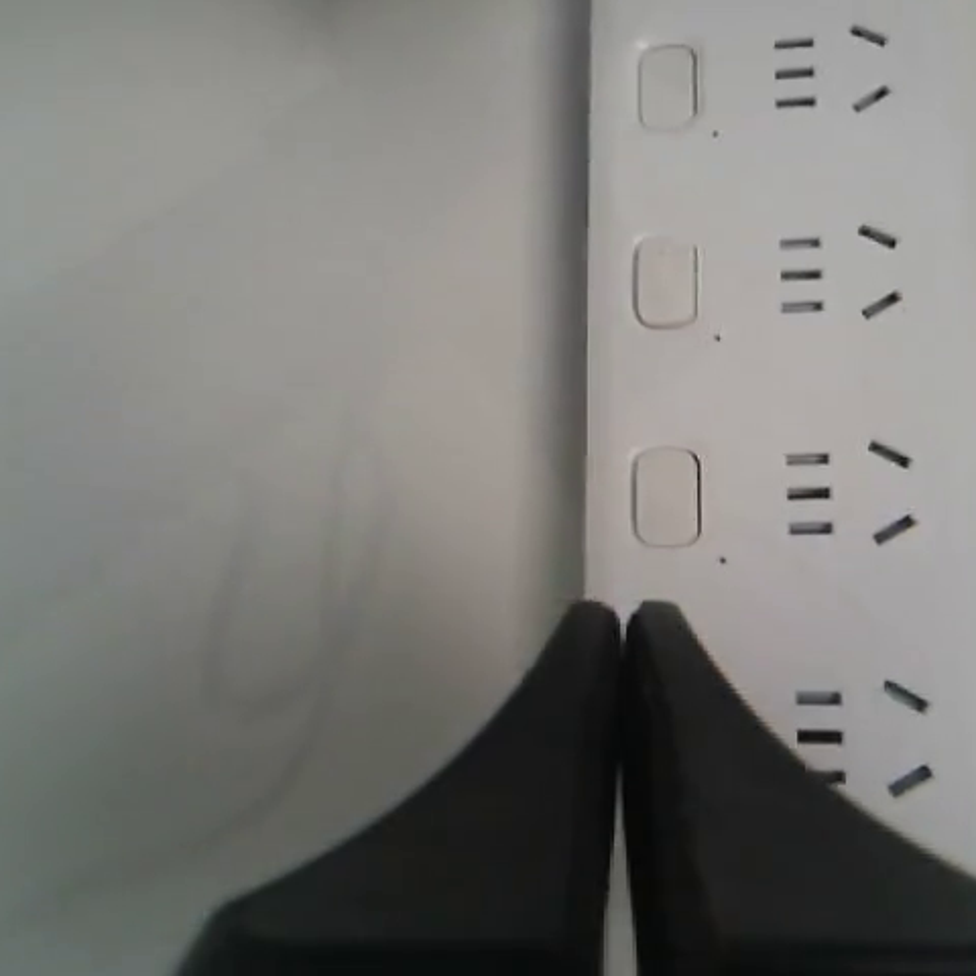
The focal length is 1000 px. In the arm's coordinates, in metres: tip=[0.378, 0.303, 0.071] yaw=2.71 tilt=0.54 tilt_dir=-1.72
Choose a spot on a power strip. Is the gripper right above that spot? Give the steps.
Power strip: pixel (783, 466)
Going straight down, the gripper lands at: (676, 678)
Error right in the picture: about 0.021 m
Error up in the picture: about 0.038 m
Picture right, in the arm's axes = (cos(yaw), sin(yaw)) = (cos(2.71), sin(2.71)) = (-0.908, 0.418)
Picture up, in the arm's axes = (-sin(yaw), cos(yaw)) = (-0.418, -0.908)
Move = error right * picture right + error up * picture up = 0.021 * (-0.908, 0.418) + 0.038 * (-0.418, -0.908) = (-0.035, -0.026) m
Target = tip + move = (0.378, 0.303) + (-0.035, -0.026) = (0.343, 0.277) m
Length of the move = sqrt((-0.035)^2 + (-0.026)^2) = 0.044 m
Lined up (within 0.02 m)? 0.044 >= 0.02, so no
